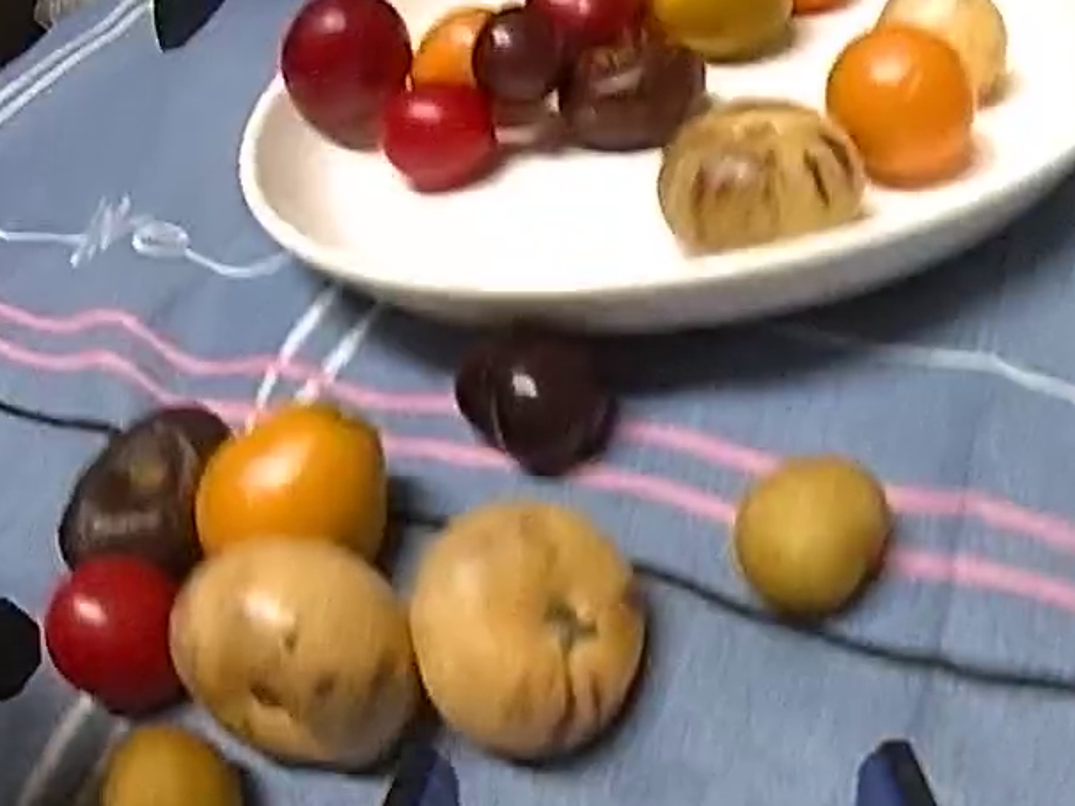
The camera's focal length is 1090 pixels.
**Explaining to a person looking back at the camera: is the dark purple fruit seen at (533, 393) on their right or left relative to the big orange seen at (306, 473)?**
left

**To swap the places of the big orange seen at (306, 473) and the dark purple fruit seen at (533, 393), which way in the image must the big orange seen at (306, 473) move, right or left?**
right

